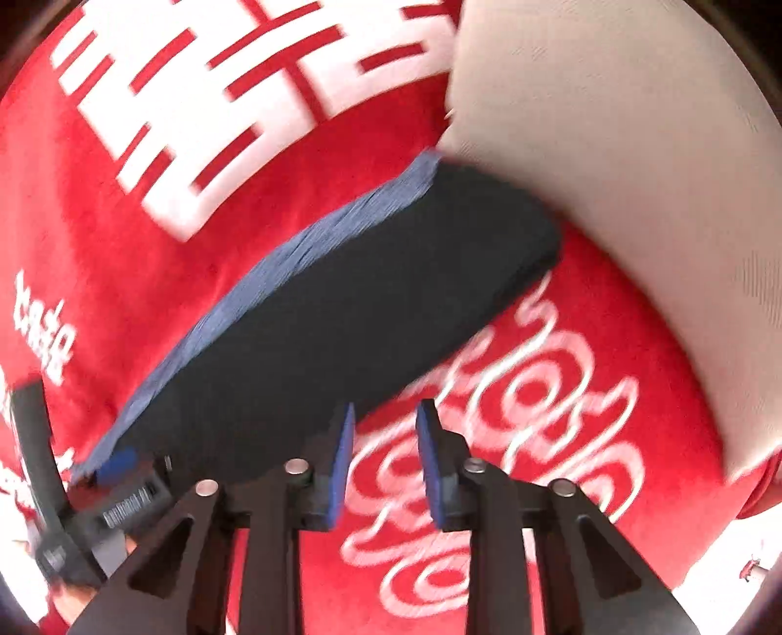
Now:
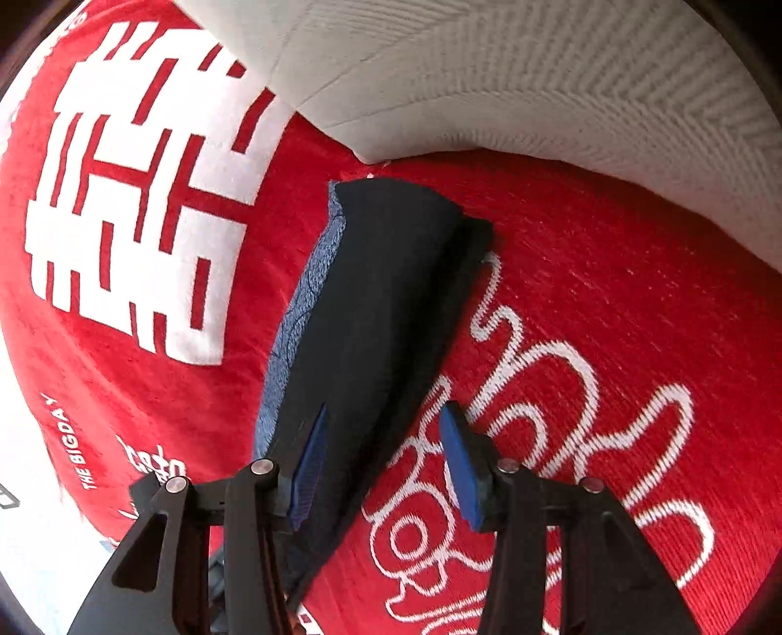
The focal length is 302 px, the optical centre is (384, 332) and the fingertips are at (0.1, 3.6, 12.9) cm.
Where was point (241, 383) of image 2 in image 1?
[191, 272]
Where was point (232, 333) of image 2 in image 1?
[220, 217]
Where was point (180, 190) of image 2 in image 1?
[287, 58]
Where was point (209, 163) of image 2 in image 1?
[328, 59]
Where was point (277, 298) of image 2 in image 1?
[287, 211]
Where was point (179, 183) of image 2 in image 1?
[291, 52]
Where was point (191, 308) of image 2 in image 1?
[204, 168]
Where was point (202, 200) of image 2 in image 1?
[296, 81]
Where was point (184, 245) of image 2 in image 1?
[248, 104]
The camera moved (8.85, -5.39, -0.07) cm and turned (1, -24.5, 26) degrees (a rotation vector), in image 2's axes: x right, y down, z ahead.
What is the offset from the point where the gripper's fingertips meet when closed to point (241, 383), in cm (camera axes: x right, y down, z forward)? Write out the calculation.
Same point in image 1: (191, 272)
Lens distortion: too large to triangulate
Depth: about 33.2 cm
Right of the camera: about -17.3 cm
Down from the camera: about 6.2 cm
Offset = (right, down, depth) - fingertips = (-17.3, 6.2, 33.2) - (0.1, 3.6, 12.9) = (-17.4, 2.6, 20.3) cm
Is that point where the fingertips would close? no
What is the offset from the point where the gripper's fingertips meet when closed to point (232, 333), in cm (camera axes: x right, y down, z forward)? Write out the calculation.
Same point in image 1: (220, 217)
Lens distortion: too large to triangulate
Depth: about 29.7 cm
Right of the camera: about -16.4 cm
Down from the camera: about 0.1 cm
Offset = (right, down, depth) - fingertips = (-16.4, 0.1, 29.7) - (0.1, 3.6, 12.9) = (-16.5, -3.5, 16.8) cm
Is that point where the fingertips would close? no
